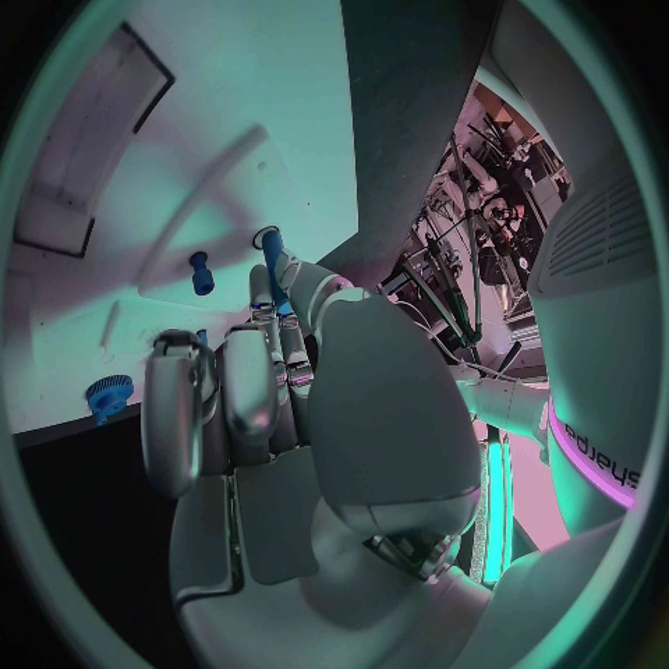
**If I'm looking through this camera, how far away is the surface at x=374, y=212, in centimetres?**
20.9cm

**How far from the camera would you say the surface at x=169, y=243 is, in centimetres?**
7.9cm

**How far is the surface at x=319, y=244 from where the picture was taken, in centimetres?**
20.1cm

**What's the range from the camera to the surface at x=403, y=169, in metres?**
0.160m

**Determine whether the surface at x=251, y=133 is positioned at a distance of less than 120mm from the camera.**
Yes

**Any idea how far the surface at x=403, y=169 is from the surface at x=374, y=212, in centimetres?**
5.8cm

